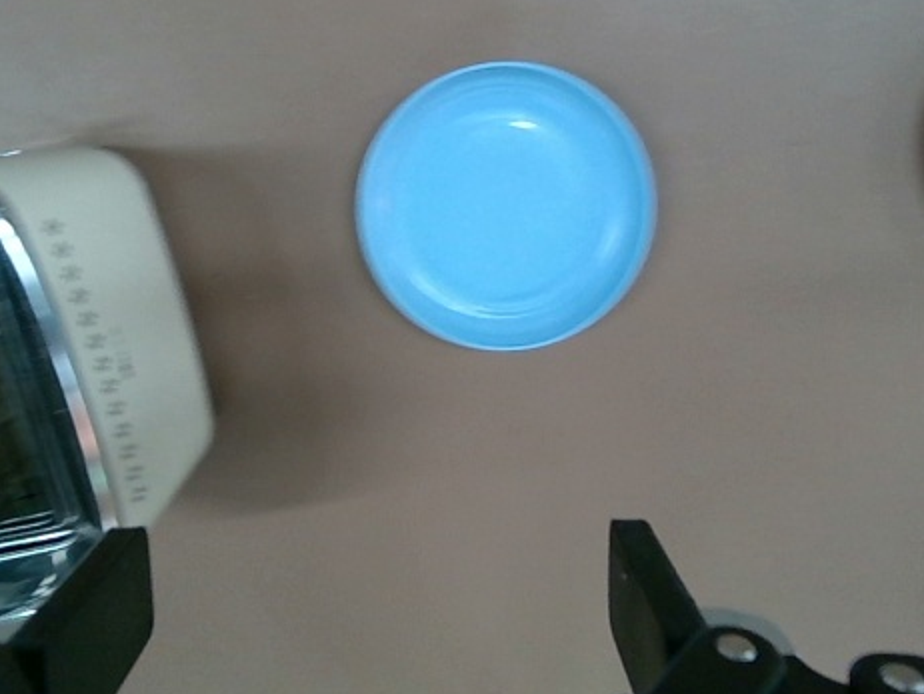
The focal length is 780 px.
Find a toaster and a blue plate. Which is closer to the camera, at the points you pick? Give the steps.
Toaster: at (13, 273), depth ≈ 38.1 cm
Blue plate: at (505, 187), depth ≈ 54.1 cm
Comparison: 38.1 < 54.1
Closer: toaster
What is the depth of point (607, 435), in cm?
58.0
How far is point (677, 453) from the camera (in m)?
0.581
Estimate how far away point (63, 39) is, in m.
0.535
